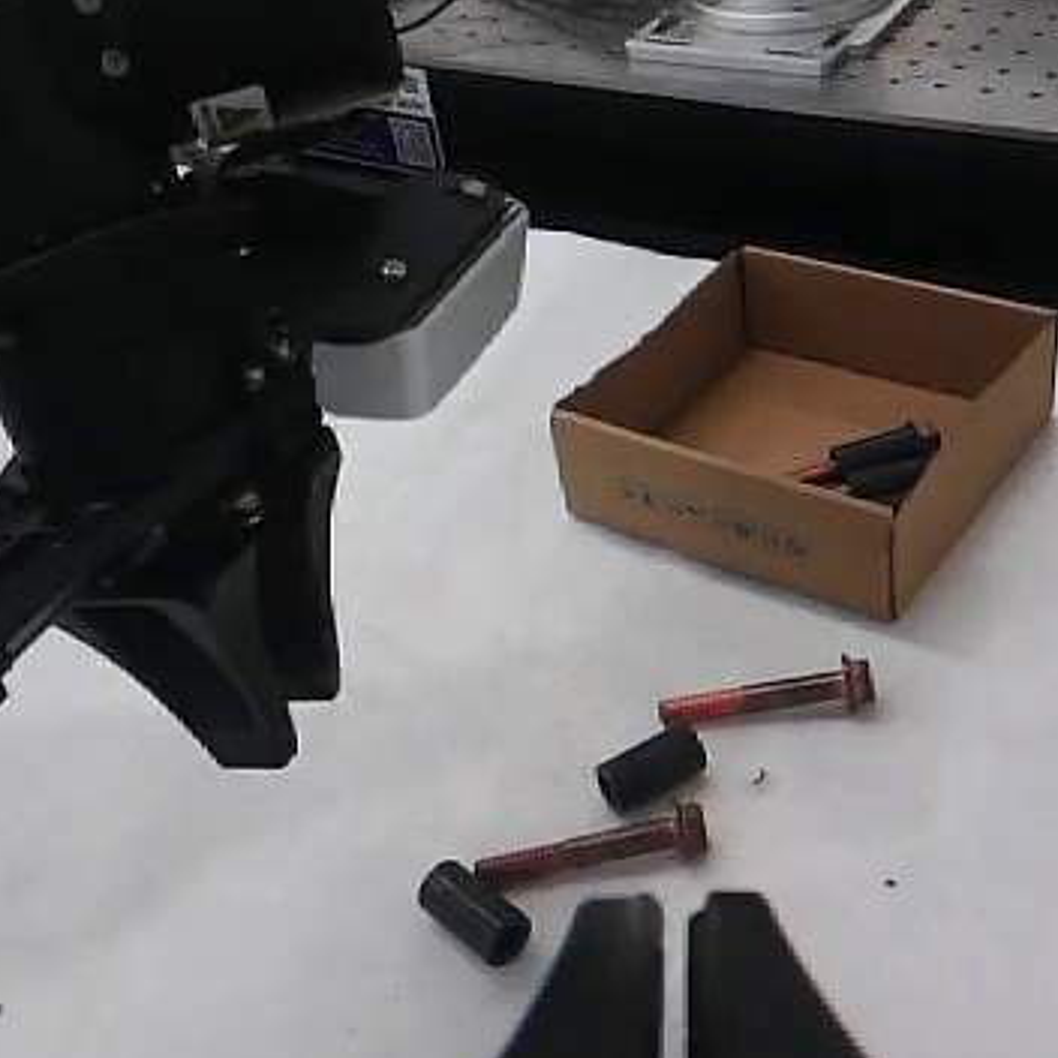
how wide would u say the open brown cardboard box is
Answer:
approximately 16.3 centimetres
